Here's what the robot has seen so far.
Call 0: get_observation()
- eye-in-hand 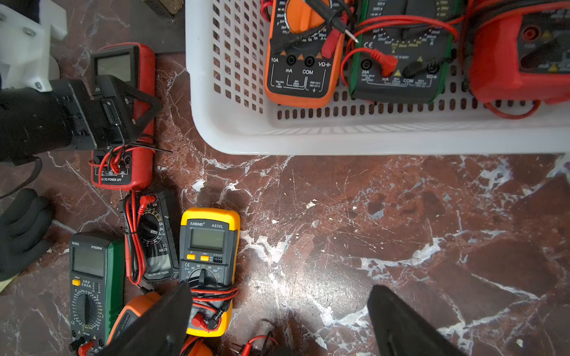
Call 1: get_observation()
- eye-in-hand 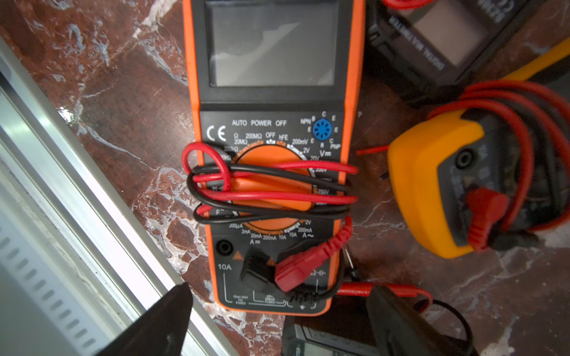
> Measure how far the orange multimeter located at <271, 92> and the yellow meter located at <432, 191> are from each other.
approximately 0.084 m
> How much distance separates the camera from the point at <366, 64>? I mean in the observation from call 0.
approximately 0.190 m
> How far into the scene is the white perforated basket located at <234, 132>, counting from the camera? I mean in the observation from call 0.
approximately 0.169 m
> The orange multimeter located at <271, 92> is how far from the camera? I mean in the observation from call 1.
approximately 0.091 m
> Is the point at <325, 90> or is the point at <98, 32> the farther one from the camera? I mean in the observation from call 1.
the point at <98, 32>
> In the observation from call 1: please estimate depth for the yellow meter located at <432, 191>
approximately 0.090 m
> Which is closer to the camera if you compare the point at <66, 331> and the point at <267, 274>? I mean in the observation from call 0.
the point at <267, 274>
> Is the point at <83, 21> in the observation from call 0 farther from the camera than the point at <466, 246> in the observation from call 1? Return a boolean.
true
